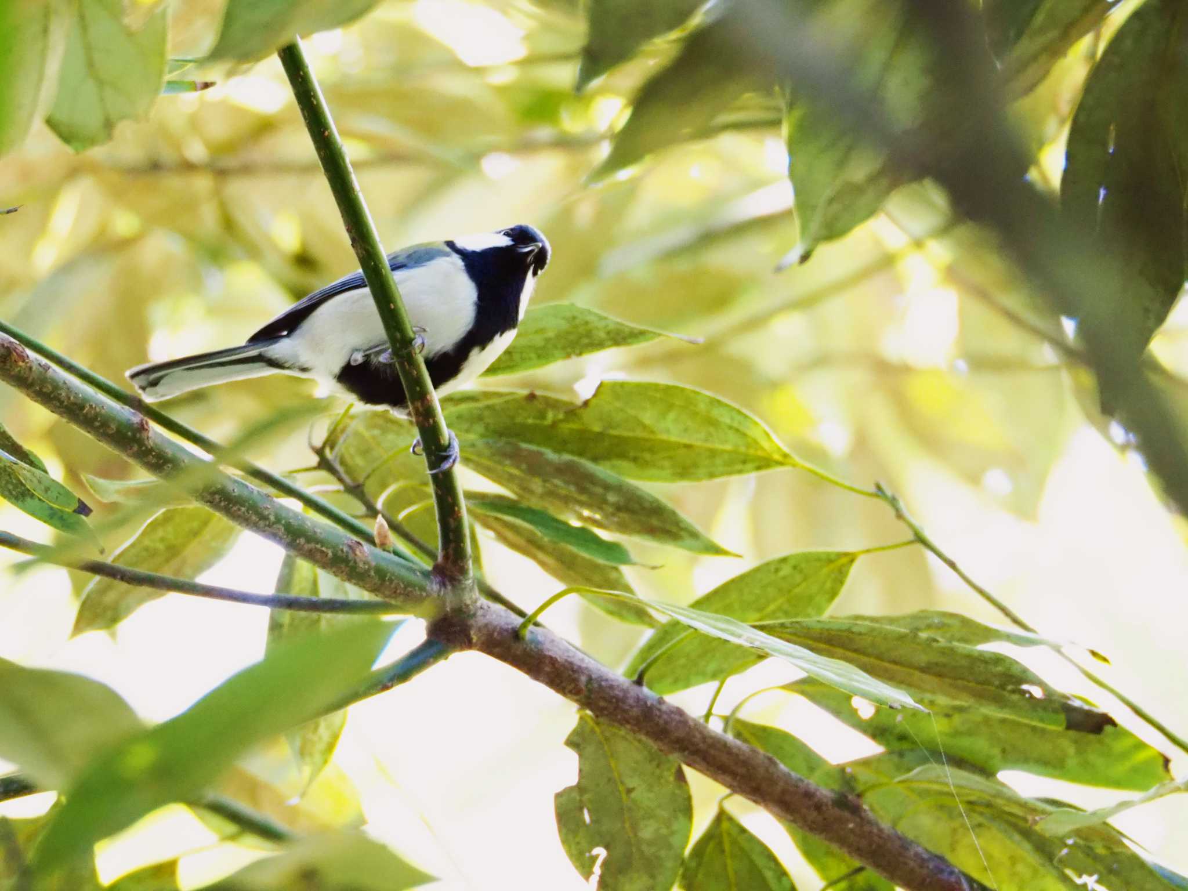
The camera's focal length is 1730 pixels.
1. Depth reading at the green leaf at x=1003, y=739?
19.4 inches.
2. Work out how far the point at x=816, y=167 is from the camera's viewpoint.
16.4 inches.
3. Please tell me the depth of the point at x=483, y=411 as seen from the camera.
20.1 inches.
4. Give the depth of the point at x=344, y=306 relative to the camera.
26.3 inches.
